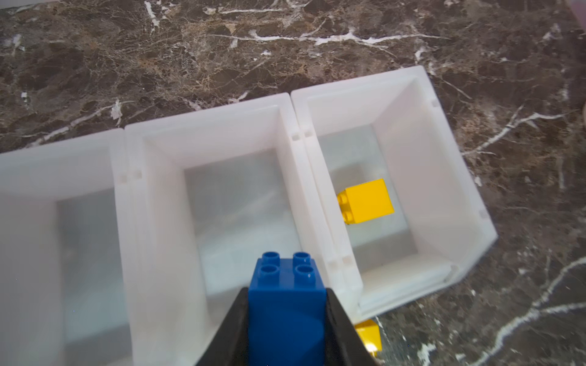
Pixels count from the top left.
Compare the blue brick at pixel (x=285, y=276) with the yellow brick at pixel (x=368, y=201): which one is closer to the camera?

the blue brick

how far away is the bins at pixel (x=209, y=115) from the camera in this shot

about 15.0 cm

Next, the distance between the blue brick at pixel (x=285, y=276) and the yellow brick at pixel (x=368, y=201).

about 12.7 cm

